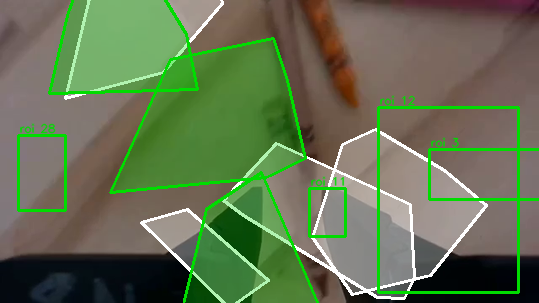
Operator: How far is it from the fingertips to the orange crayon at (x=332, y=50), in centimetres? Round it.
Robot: Approximately 6 cm.
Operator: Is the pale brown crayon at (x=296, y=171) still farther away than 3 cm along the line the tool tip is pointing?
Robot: No.
